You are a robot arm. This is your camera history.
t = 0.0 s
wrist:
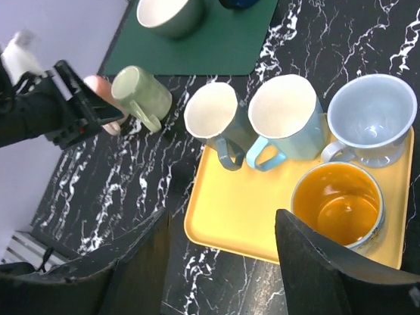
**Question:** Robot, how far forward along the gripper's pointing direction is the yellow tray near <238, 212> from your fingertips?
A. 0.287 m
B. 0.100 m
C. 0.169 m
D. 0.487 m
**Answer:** C

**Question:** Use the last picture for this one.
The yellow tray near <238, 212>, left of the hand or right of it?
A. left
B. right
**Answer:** B

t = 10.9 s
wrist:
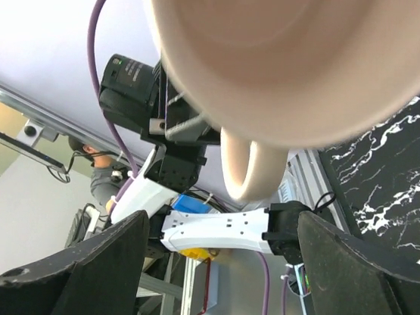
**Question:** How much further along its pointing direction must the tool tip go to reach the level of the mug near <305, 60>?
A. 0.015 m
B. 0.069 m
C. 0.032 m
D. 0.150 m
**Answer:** C

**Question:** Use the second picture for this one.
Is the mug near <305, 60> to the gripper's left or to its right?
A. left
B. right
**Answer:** B

